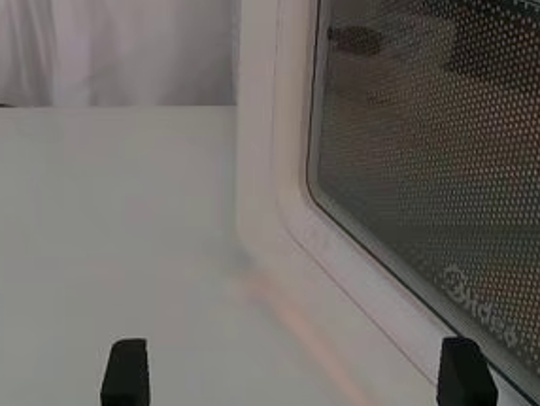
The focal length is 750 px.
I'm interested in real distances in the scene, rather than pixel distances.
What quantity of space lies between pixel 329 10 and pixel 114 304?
0.184 meters

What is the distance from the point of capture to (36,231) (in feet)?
1.445

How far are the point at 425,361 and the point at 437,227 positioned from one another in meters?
0.050

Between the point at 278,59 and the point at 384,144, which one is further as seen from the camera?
the point at 278,59

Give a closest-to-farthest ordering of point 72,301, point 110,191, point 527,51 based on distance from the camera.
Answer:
point 527,51, point 72,301, point 110,191

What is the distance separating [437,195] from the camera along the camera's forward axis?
26.2 cm

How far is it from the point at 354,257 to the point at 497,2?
0.130 metres

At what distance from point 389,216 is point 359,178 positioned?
2.3cm

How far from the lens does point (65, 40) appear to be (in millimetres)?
659

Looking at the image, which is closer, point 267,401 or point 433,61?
point 433,61

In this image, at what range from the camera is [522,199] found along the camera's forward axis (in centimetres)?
22.6

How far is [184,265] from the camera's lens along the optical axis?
0.415 metres

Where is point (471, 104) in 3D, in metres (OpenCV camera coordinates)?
(0.064, -0.031, 0.237)

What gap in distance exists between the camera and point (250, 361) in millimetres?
348

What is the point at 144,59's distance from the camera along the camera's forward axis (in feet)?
2.213

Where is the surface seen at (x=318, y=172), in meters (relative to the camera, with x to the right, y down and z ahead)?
(0.021, -0.014, 0.334)

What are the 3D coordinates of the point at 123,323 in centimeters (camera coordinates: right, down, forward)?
(-7.0, 5.7, 36.8)

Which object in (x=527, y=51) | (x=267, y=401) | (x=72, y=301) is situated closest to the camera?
(x=527, y=51)

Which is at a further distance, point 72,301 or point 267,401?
point 72,301

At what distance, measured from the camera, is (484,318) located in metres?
0.250

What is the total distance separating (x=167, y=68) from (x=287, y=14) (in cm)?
38.1

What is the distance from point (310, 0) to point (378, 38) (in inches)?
1.81

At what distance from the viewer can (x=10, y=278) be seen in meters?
0.399
